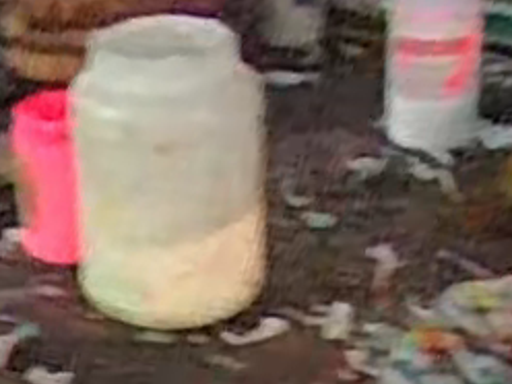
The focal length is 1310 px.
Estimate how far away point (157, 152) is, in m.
1.091
